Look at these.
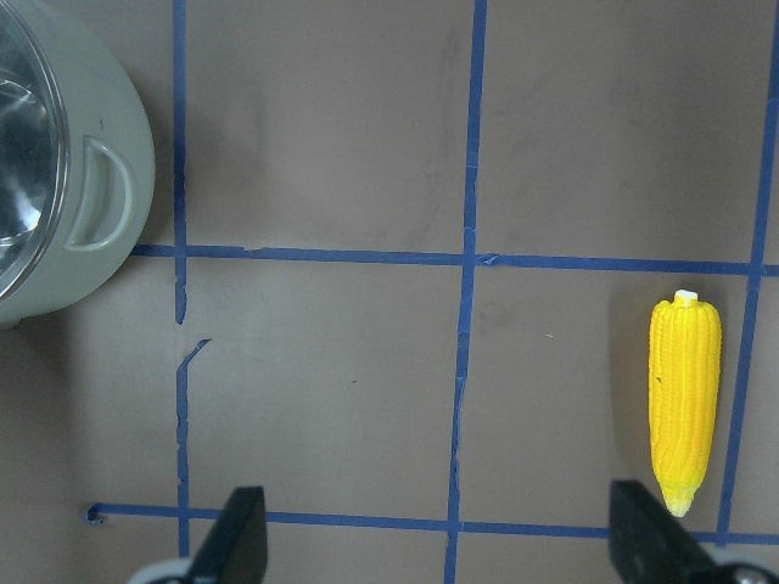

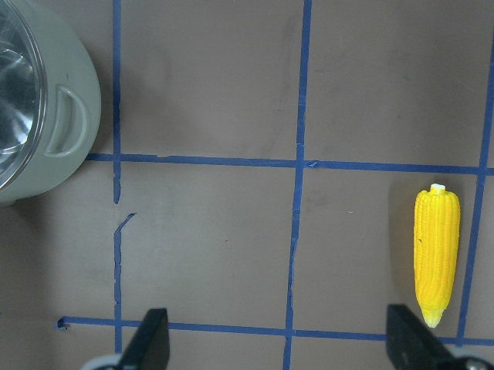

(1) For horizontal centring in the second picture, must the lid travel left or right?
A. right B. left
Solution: A.
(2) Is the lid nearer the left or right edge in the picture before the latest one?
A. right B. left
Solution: B.
